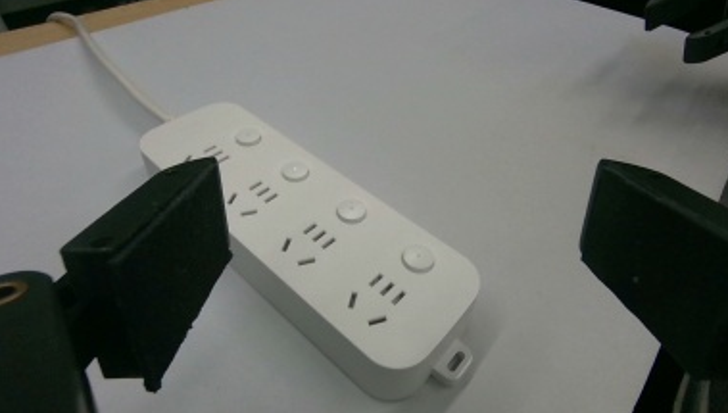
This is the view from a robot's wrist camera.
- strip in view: true
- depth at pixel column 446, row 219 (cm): 25.4
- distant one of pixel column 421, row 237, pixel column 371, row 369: pixel column 421, row 237
